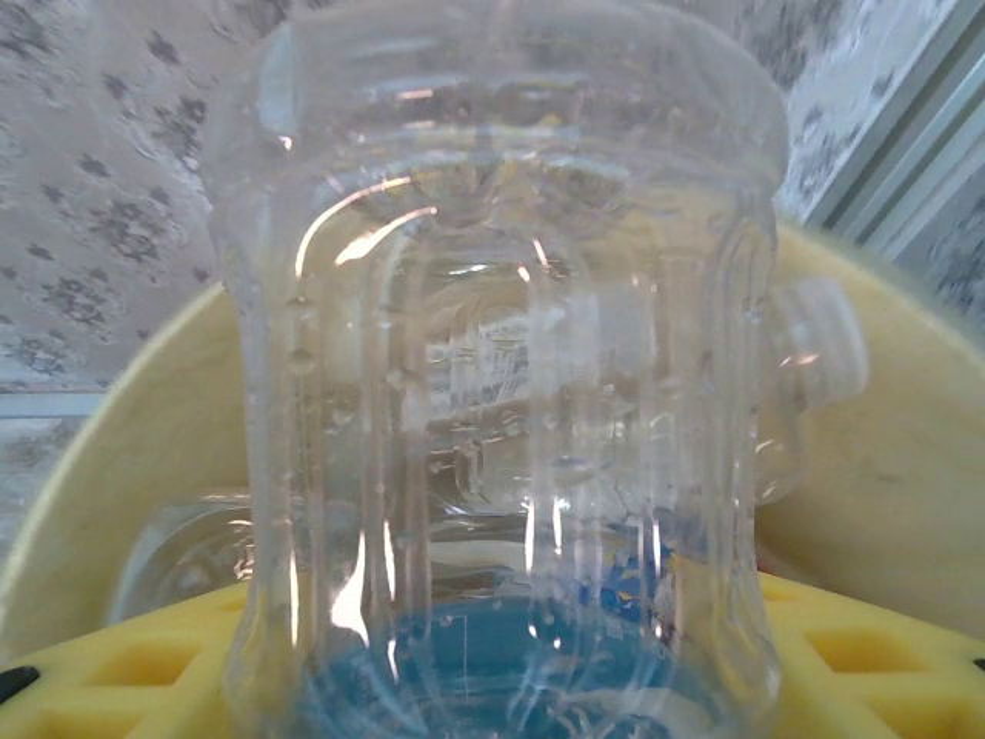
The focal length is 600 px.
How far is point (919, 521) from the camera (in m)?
0.199
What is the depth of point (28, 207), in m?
0.332
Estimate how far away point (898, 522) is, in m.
0.206
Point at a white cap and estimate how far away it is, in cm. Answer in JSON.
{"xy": [822, 327], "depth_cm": 17.8}
